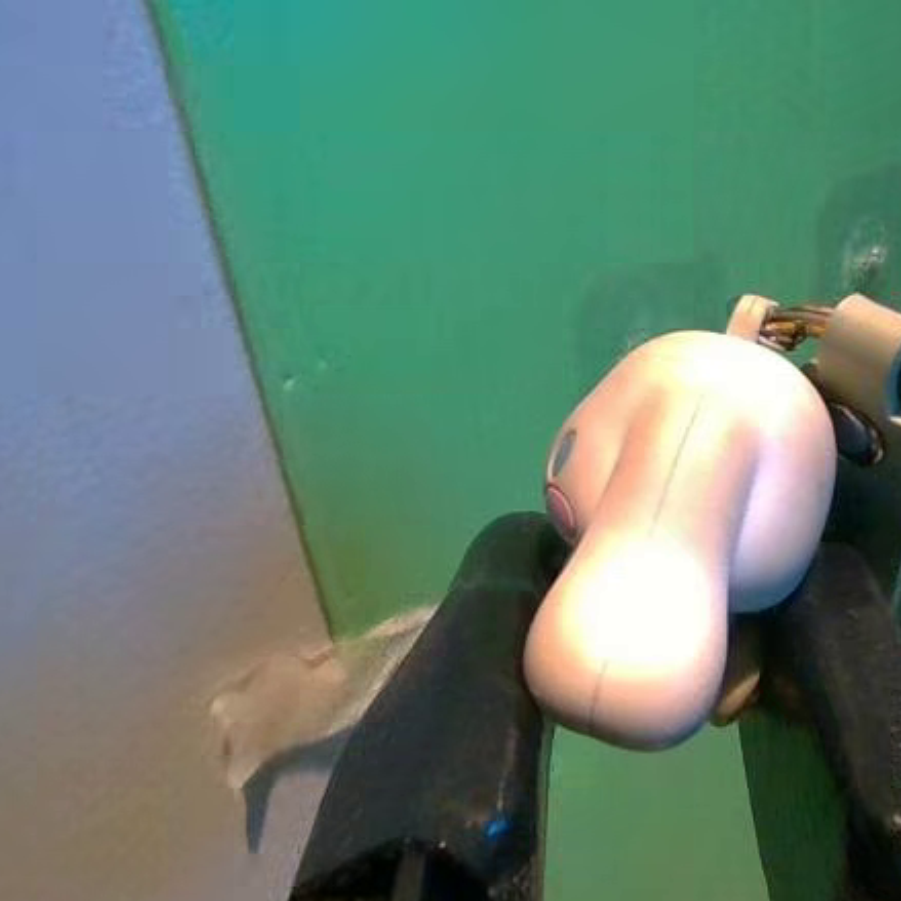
Camera-to-white rounded charm range in cm? Round it.
=> Roughly 7 cm.
What is the longest dimension of the white rounded charm in cm? Round it.
=> Roughly 4 cm.
